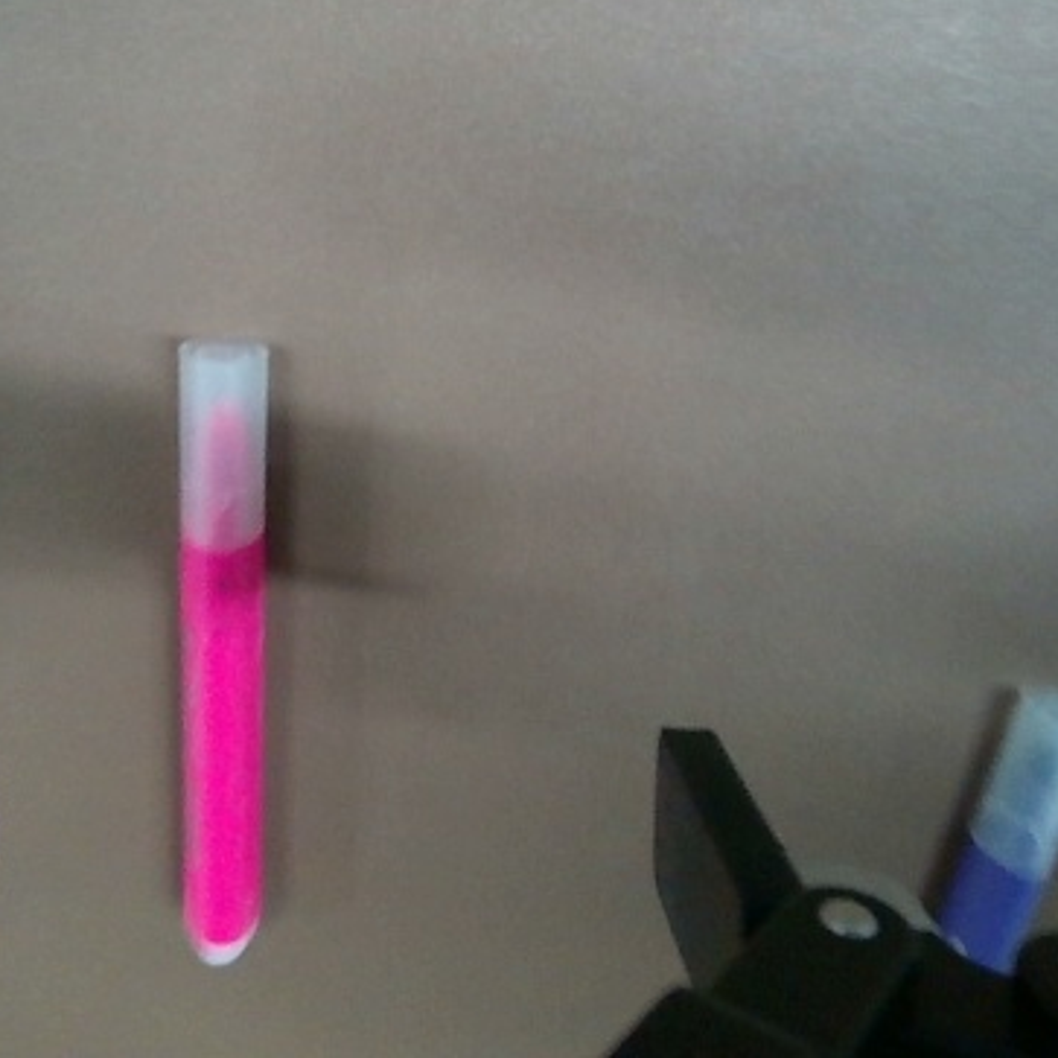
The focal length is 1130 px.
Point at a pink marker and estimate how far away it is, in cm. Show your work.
Pixel: (222, 663)
Edges: (179, 654), (263, 654)
Apparent size = 263 - 179 = 84 px
Physical size ~ 1.6 cm
Distance = focal length * physical size / apparent size = 1130 * 1.6 / 84 = 21.5 cm
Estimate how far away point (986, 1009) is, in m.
0.099
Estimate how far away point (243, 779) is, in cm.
22.5
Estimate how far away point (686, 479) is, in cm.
21.0
